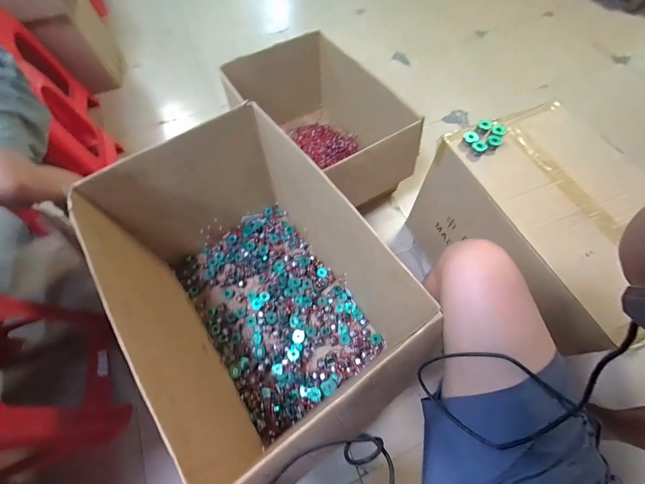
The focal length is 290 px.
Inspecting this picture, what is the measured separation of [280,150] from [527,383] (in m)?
0.64

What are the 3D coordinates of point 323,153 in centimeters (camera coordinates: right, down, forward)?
(0.3, -34.0, 111.1)

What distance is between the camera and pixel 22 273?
3.410ft

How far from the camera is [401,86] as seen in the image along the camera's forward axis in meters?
1.46

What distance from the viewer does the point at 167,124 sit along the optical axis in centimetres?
130.8

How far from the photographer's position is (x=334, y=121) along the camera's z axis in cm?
125.1

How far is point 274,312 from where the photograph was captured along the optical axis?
0.88m

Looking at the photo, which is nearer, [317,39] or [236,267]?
[236,267]

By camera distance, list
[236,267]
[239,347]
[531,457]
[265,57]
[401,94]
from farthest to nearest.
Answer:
[401,94], [265,57], [236,267], [239,347], [531,457]

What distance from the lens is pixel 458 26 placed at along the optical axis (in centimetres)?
167.3

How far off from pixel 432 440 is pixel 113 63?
1969 mm

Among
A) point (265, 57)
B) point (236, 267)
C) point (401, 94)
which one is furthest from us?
point (401, 94)

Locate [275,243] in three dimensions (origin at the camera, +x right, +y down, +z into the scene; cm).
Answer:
(-16.1, 0.4, 99.5)

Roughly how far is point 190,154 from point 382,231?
2.354 ft

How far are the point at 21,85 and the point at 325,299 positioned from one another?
0.94 metres

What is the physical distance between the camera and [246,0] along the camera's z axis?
1.85 metres

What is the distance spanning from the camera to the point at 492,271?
414 mm

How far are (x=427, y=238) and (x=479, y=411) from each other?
0.61 meters

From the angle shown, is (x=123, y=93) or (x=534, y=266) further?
(x=123, y=93)

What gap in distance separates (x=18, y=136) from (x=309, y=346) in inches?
32.81

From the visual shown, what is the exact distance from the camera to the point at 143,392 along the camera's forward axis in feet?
1.34

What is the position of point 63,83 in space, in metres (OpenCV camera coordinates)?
(-1.082, -0.662, 1.206)
